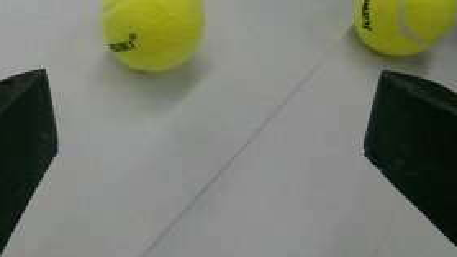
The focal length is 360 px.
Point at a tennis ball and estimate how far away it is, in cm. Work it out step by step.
Pixel: (153, 22)
Opposite edges: (102, 18), (203, 18)
Span in pixels = 203 - 102 = 101 px
Actual span: about 6.1 cm
Depth = focal length * actual span / span in pixels = 360 * 6.1 / 101 = 21.7 cm
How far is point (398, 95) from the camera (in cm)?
8.3
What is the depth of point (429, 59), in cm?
29.0
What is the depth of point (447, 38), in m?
0.309
